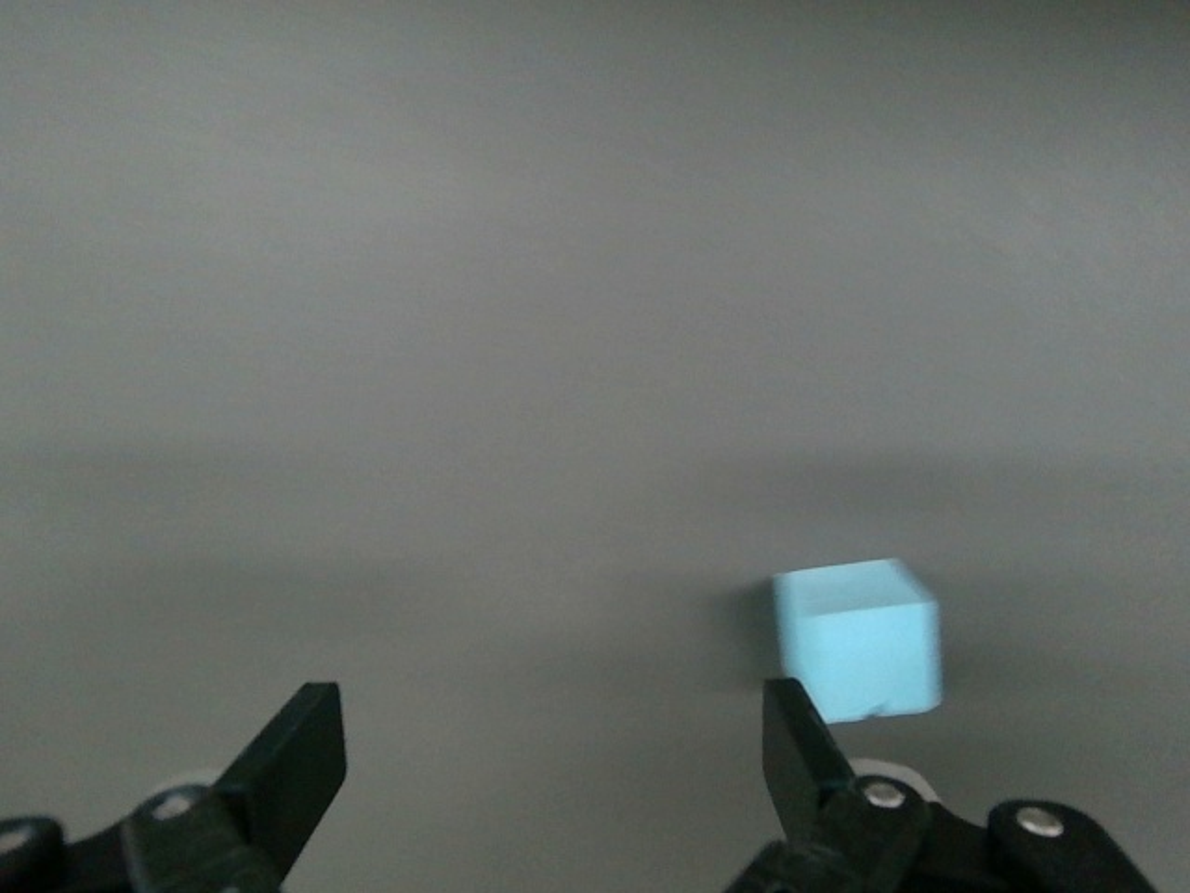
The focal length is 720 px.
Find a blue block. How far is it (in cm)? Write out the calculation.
Location: (858, 624)
Endpoints: (851, 563), (869, 715)
Size in pixels = √((869 − 851)² + (715 − 563)²) = 153 px
Real size ≈ 7.9 cm
Depth = focal length × real size ÷ size in pixels = 720 × 7.9 ÷ 153 = 37.2 cm
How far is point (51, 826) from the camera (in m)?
0.100
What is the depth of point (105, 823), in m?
0.448
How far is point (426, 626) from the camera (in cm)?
41.9
